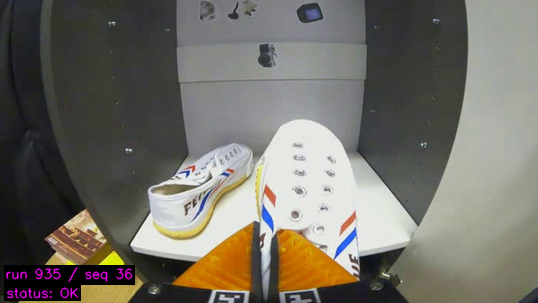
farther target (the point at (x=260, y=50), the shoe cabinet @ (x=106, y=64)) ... The point at (x=260, y=50).
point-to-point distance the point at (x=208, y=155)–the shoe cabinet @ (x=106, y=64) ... 21.5 centimeters.
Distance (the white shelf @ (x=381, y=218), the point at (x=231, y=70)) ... 35.7 centimeters.
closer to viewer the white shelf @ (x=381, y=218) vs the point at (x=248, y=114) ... The white shelf @ (x=381, y=218).
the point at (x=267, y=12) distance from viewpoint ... 36.9 centimeters.
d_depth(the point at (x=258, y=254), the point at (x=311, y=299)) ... 4.3 centimeters.
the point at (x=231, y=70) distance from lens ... 41.2 centimeters.
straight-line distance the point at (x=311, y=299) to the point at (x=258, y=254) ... 4.7 centimeters.
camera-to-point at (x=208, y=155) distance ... 37.4 centimeters.
